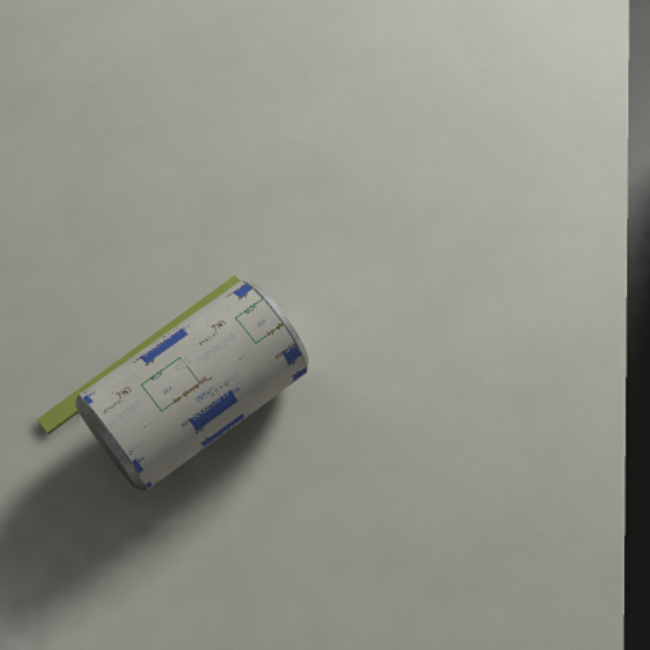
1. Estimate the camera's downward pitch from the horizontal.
Approximately 67 deg
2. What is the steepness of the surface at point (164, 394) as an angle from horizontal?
Approximately 12 deg
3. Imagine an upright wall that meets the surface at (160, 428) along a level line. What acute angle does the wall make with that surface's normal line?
Approximately 37 deg
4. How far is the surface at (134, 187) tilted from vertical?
Approximately 90 deg
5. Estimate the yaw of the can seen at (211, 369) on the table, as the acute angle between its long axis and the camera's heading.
Approximately 54 deg
